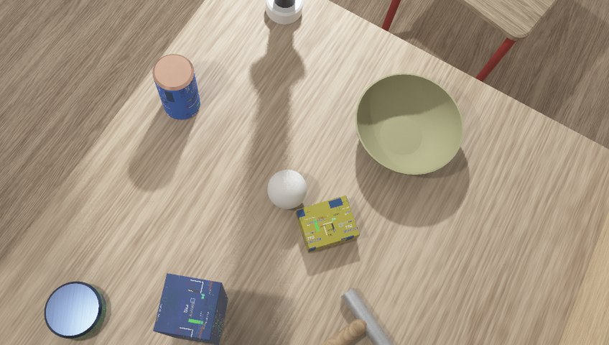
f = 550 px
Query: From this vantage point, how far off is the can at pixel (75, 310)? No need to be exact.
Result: The distance from the camera to the can at pixel (75, 310) comes out to 84 cm.
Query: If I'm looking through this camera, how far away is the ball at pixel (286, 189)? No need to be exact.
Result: The camera is separated from the ball at pixel (286, 189) by 90 cm.
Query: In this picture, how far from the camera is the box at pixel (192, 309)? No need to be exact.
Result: Looking through the camera, the box at pixel (192, 309) is about 69 cm away.
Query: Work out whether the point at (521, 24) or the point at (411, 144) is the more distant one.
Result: Of the two, the point at (521, 24) and the point at (411, 144), the farther is the point at (521, 24).
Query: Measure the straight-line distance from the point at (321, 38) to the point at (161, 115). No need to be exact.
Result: From the point at (321, 38) to the point at (161, 115) it is 34 cm.
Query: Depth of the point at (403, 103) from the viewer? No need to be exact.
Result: The estimated depth of the point at (403, 103) from the camera is 103 cm.
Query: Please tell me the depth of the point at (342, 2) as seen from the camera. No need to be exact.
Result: In camera coordinates, the point at (342, 2) has a depth of 212 cm.
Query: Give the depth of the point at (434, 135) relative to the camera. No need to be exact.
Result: The point at (434, 135) sits 101 cm from the camera.
